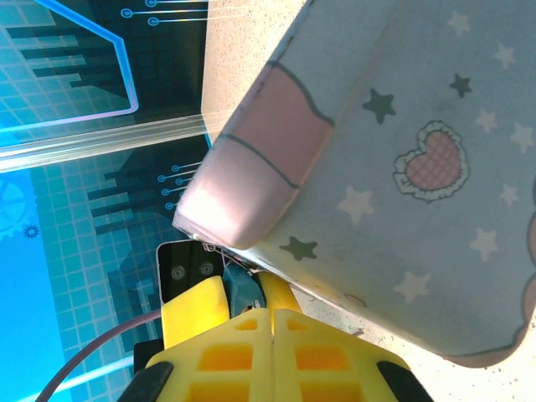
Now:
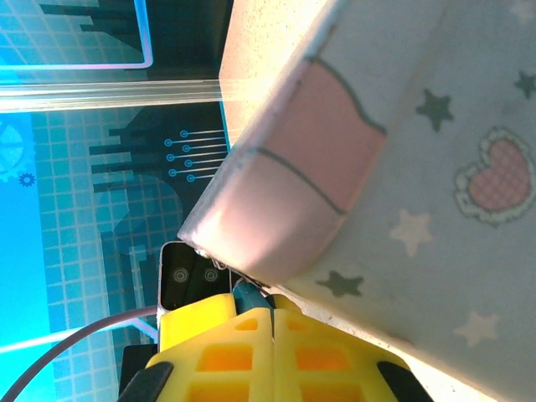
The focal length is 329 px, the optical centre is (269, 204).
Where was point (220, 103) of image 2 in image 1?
[206, 135]
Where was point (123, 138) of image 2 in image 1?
[119, 180]
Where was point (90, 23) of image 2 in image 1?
[79, 79]
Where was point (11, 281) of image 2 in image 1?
[24, 332]
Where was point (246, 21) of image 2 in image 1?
[219, 57]
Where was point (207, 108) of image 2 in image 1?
[194, 142]
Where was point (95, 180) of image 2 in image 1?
[97, 223]
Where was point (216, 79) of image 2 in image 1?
[199, 114]
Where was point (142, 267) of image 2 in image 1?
[151, 300]
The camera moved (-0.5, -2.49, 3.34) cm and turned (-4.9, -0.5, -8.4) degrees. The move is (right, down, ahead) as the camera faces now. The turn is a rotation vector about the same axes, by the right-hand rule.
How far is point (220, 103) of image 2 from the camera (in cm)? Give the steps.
Match in image 1: (206, 135)
Lens distortion: small
Corrected for the turn = (206, 135) rotated by (4.9, 0.5, 8.4) degrees = (221, 97)
Shift in y = 97 - 103 = -6 px, too small to triangulate
Depth ≈ 81.8 cm
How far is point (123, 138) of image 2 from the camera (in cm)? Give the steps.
Match in image 1: (119, 180)
Lens distortion: small
Corrected for the turn = (119, 180) rotated by (4.9, 0.5, 8.4) degrees = (128, 130)
Shift in y = 130 - 138 = -8 px, too small to triangulate
Depth ≈ 74.8 cm
